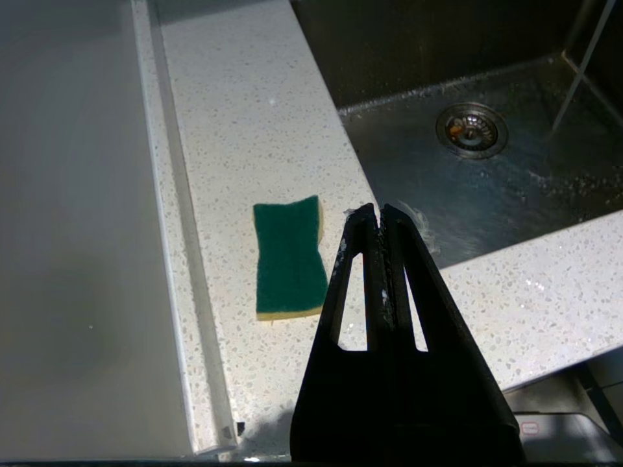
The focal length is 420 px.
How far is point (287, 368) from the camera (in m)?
0.30
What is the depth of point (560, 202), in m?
0.64
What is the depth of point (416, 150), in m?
0.68
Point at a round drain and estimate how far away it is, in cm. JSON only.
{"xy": [473, 135], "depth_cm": 70.0}
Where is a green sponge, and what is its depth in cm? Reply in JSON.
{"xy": [291, 277], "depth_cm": 32.9}
